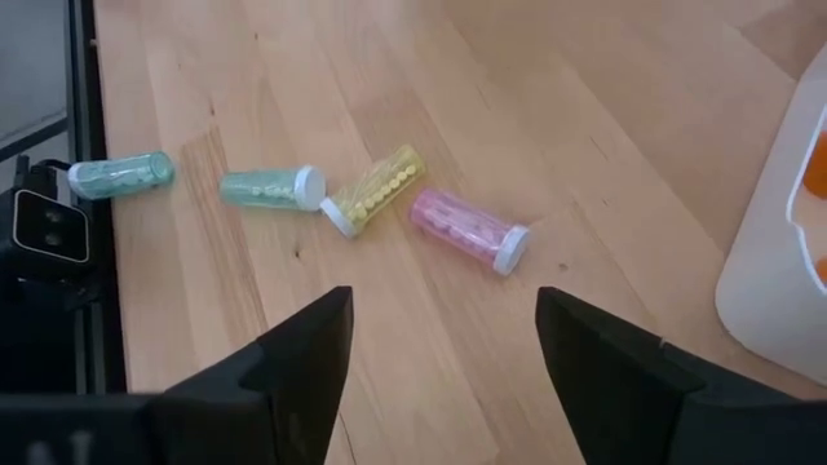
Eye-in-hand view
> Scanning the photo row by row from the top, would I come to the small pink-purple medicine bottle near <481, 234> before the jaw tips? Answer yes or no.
Yes.
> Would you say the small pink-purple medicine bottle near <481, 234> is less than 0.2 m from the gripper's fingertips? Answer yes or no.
yes
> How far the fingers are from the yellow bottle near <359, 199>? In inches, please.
Close to 5.8 in.
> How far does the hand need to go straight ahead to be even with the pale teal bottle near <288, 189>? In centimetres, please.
14.6 cm or so.
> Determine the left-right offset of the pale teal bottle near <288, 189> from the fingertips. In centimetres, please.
Best guess: 8.5 cm left.
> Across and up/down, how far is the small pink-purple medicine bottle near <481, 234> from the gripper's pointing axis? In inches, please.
You'd move 1.0 in right and 0.8 in down.
